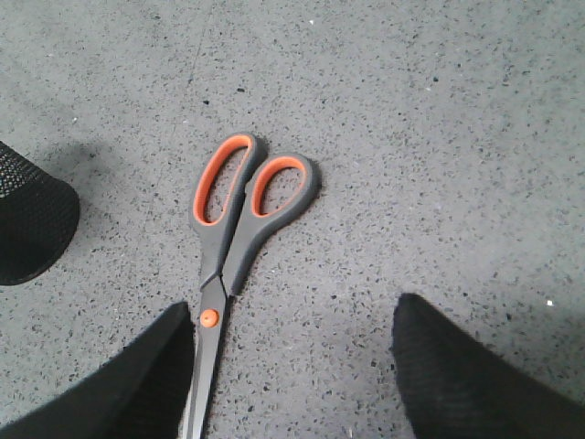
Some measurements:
Q: How far does the spot at pixel (258,87) lie from the point of view of this shot? Answer in cm. Round it.
A: Approx. 33 centimeters
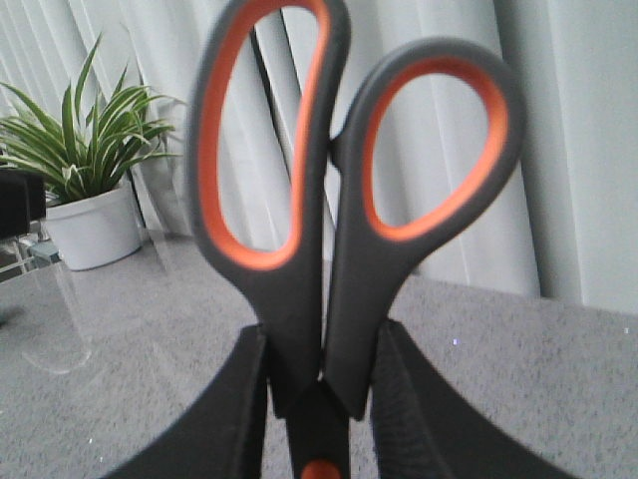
Q: How far does the spot at pixel (101,446) lie from the point of view of this shot? Answer in cm. Round it.
A: Approx. 40 centimeters
